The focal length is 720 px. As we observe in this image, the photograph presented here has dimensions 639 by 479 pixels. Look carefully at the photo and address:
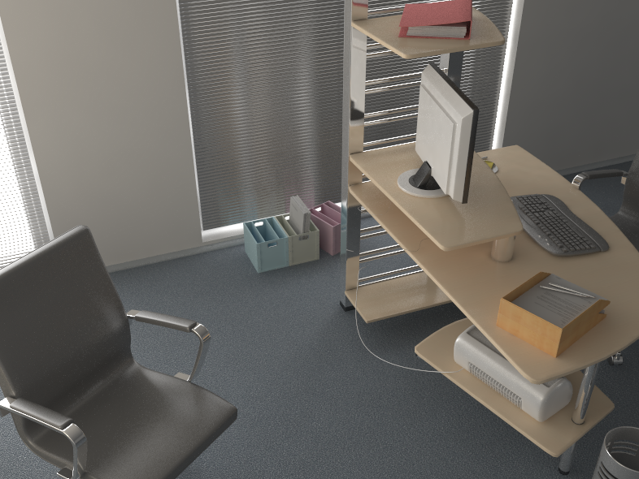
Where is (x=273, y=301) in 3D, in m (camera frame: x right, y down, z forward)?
(-0.24, 0.33, 3.78)

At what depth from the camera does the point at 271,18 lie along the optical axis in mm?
3760

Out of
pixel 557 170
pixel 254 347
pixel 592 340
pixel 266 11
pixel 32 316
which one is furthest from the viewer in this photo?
pixel 557 170

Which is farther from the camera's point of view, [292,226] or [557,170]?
[557,170]

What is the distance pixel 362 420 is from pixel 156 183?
5.67 feet

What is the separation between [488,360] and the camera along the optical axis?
9.11ft

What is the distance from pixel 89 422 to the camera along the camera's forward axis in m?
2.38

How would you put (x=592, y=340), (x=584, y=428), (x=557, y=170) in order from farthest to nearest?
(x=557, y=170) > (x=584, y=428) > (x=592, y=340)

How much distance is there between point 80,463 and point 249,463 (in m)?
0.94

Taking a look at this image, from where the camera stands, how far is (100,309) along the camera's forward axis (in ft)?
7.99

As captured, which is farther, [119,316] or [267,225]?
[267,225]

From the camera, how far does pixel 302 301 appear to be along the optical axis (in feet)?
12.4

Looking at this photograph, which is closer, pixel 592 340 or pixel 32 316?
pixel 32 316

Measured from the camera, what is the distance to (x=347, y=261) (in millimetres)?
3543

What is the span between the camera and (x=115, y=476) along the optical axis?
213 cm

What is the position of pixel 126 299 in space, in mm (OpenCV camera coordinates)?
(-1030, 323, 3794)

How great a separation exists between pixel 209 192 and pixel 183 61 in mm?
752

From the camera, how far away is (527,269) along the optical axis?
274cm

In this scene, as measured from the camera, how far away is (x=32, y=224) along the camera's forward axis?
3.80 m

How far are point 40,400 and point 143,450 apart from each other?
1.27 ft

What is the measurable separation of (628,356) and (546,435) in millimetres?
1017

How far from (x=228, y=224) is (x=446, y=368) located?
5.94ft

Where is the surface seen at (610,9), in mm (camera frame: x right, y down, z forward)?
(1749, -1388, 4483)
